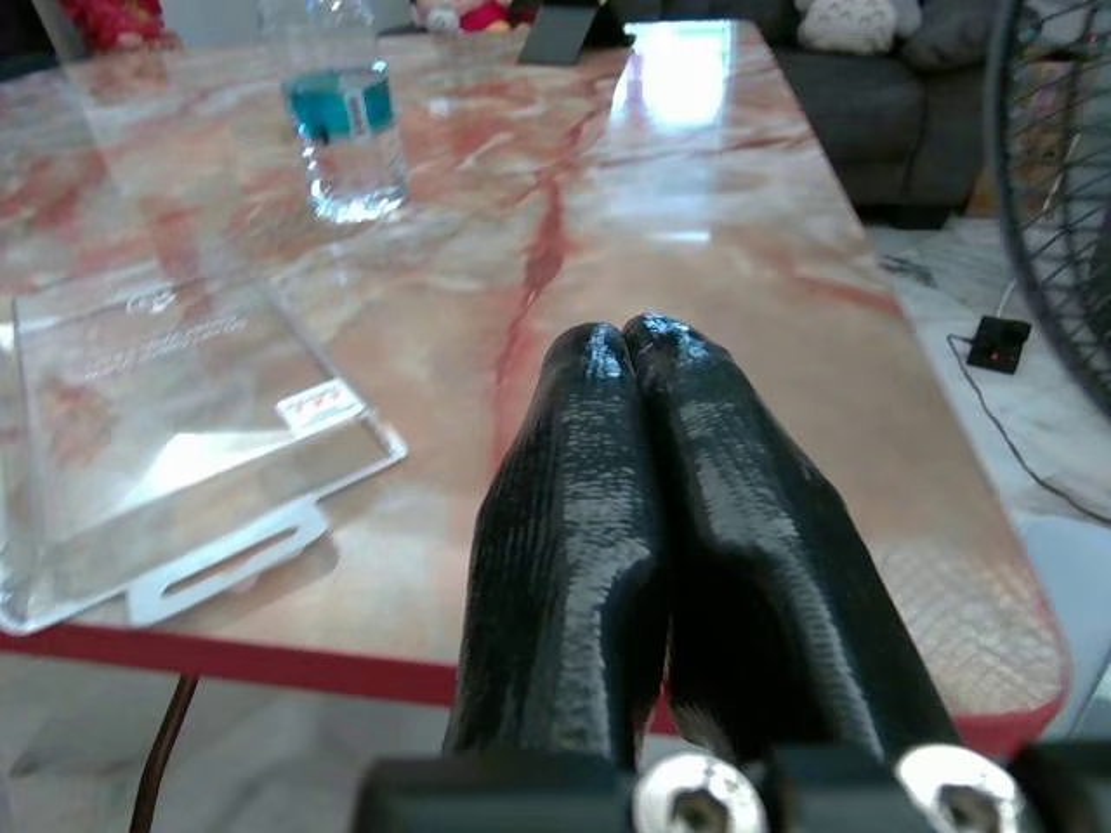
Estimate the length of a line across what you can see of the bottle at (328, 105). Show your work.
Physical span ≈ 4.7 cm
Edge pixels: (292, 116), (387, 90)
Apparent span = √((387 − 292)² + (116 − 90)²) = 98 px
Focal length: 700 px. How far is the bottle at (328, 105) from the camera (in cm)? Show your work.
Distance from the camera = focal length × physical span / apparent span = 700 × 4.7 / 98 = 33.6 cm
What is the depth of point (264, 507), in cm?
19.4
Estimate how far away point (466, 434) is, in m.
0.22
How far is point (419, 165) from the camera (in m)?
0.42
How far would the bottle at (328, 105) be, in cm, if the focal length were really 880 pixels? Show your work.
Distance from the camera = focal length × physical span / apparent span = 880 × 4.7 / 98 = 42.2 cm
